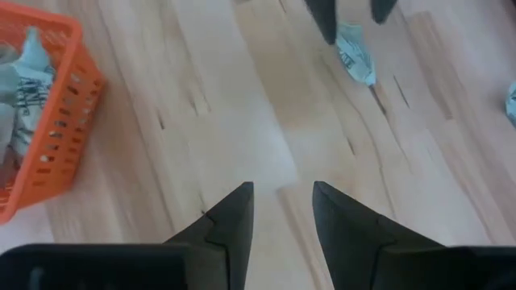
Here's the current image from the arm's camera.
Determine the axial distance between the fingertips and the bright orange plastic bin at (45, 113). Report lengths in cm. 3.5 cm
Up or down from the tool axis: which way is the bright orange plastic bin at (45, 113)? Up
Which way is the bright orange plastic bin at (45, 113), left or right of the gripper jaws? Left
